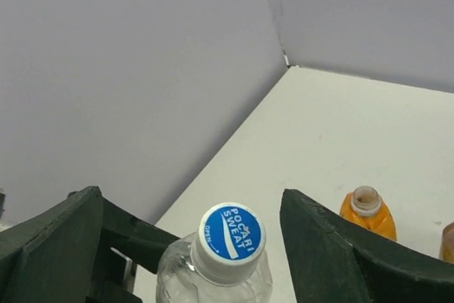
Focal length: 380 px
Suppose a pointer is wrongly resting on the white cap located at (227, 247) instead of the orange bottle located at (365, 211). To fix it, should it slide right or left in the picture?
right
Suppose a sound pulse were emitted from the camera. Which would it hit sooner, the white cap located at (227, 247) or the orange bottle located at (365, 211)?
the white cap
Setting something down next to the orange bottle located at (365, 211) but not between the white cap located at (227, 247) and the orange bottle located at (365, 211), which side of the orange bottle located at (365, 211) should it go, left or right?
right
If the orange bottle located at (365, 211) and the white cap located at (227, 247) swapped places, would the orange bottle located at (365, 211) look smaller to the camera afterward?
no
